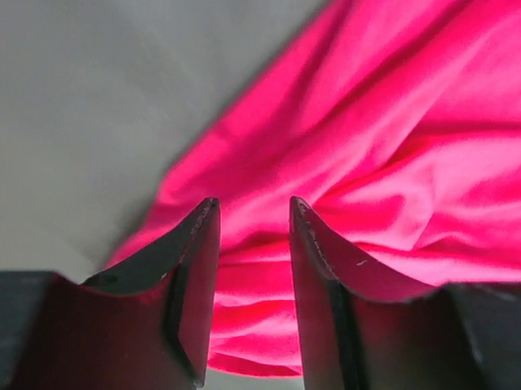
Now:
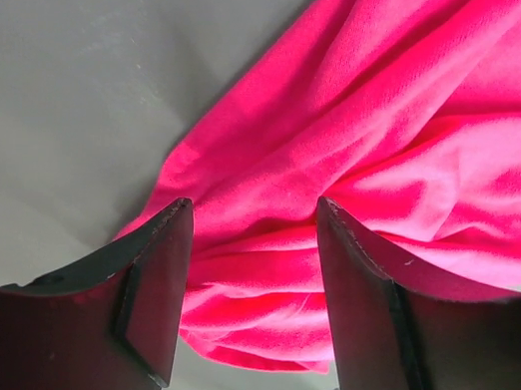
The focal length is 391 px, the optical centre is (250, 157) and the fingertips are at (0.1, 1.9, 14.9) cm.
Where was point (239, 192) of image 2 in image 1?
[234, 207]
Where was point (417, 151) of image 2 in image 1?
[394, 168]
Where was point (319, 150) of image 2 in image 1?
[305, 169]
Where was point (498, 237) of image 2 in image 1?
[474, 246]
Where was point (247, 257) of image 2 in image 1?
[241, 268]
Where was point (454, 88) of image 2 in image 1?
[425, 111]
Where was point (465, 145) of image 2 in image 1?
[438, 161]
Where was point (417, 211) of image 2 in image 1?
[397, 223]
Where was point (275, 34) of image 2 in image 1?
[264, 66]
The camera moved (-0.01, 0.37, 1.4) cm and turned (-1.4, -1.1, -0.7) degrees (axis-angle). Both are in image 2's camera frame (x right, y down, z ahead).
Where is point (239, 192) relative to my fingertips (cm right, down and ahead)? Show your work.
In image 1: (234, 207)
Lens distortion: small
With the camera's turn undone = (234, 207) rotated by (1.4, 1.1, 0.7) degrees = (241, 197)
Shift in y = 197 - 192 = 5 px, too small to triangulate
Depth by eye: about 15.8 cm
Right of the camera = (x - centre x) * depth / focal length = (239 - 250) * 15.8 / 391 = -0.4 cm
Down from the camera = (y - centre y) * depth / focal length = (192 - 157) * 15.8 / 391 = 1.4 cm
From the fingertips = (right, down, depth) - fingertips = (-0.4, 1.4, 15.8) - (0.1, 1.9, 14.9) = (-0.5, -0.5, 0.9) cm
Between the fingers? maybe
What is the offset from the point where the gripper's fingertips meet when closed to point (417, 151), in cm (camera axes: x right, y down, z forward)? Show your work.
In image 1: (394, 168)
Lens distortion: small
With the camera's turn undone = (394, 168) rotated by (1.4, 1.1, 0.7) degrees = (402, 160)
Shift in x = 402 - 417 = -15 px
Pixels from centre = 402 - 250 = 152 px
Depth = (focal length * move right - pixels from centre * move ahead) / shift = (391 * (-0.01) - 152 * 1.4) / (-15) = (-3.91 - 212.8) / (-15) = -216.71 / (-15) = 14.4 cm
Right of the camera = (x - centre x) * depth / focal length = (417 - 250) * 14.4 / 391 = 6.2 cm
Down from the camera = (y - centre y) * depth / focal length = (151 - 157) * 14.4 / 391 = -0.2 cm
From the fingertips = (right, down, depth) - fingertips = (6.2, -0.2, 14.4) - (0.1, 1.9, 14.9) = (6.1, -2.1, -0.5) cm
Between the fingers? no
